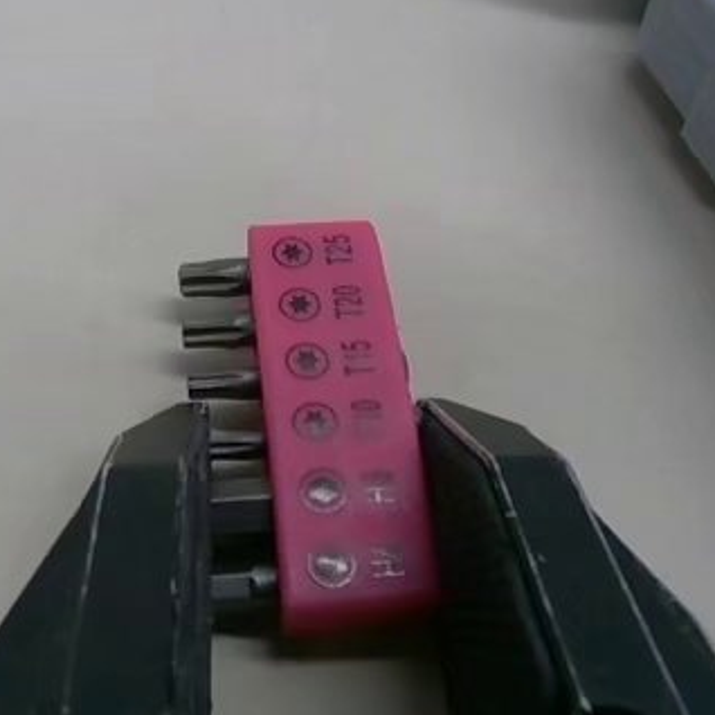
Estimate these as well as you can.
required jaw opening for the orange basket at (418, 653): not in view
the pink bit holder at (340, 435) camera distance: 0.091 meters
